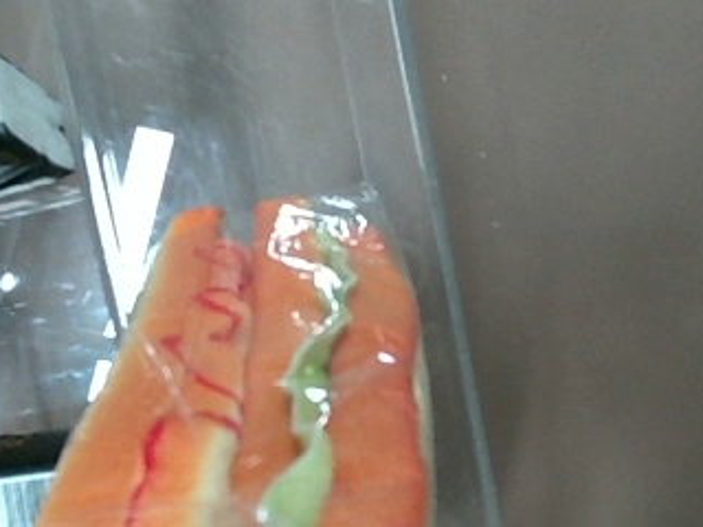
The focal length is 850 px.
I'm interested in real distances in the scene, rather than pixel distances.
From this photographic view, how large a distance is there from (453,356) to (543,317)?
4.0 centimetres

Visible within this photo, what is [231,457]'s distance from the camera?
4.39 inches

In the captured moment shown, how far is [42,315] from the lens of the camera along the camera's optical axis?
0.34 m

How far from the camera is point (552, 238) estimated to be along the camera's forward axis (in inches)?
13.53

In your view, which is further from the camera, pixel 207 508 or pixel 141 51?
pixel 141 51

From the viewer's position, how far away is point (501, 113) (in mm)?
344

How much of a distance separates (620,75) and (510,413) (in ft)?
0.47

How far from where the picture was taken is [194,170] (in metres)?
0.34

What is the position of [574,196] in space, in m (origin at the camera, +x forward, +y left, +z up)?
(0.344, -0.089, 0.026)

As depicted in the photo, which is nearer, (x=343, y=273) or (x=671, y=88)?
(x=343, y=273)

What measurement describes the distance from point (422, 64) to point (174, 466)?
0.866 feet

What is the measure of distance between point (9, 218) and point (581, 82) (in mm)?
234

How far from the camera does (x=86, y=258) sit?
1.114ft

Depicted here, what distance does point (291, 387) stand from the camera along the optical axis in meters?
0.12

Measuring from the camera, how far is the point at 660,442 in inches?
13.52

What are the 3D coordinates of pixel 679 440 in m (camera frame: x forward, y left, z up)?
(0.344, -0.135, -0.073)

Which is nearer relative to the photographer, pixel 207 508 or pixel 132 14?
pixel 207 508

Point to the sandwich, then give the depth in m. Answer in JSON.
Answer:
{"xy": [242, 466], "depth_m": 0.110}
